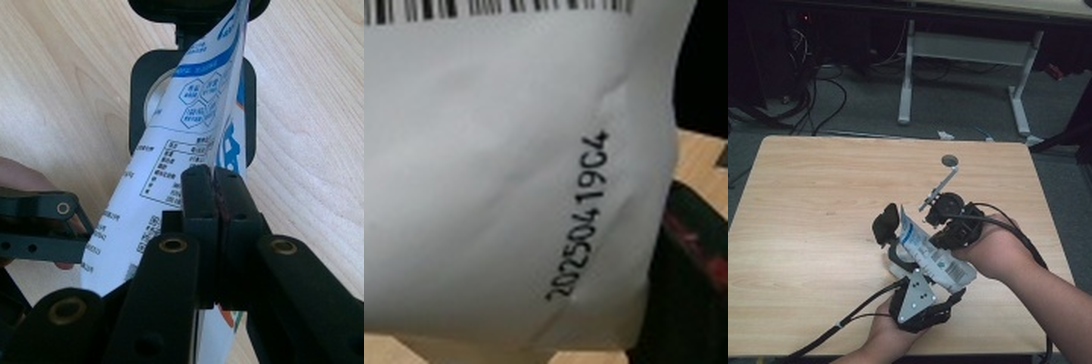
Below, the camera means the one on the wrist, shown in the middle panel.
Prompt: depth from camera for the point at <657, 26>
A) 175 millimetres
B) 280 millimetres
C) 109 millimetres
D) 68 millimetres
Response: D

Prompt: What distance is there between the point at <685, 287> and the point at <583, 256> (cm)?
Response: 1.5 centimetres.

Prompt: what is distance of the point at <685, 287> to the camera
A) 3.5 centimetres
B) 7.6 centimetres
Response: B

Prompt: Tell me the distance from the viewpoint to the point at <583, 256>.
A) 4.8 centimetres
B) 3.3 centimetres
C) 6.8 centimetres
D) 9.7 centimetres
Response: C

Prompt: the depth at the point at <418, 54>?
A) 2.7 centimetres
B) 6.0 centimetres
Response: B

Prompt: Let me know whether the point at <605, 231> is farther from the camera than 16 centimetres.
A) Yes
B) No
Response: B

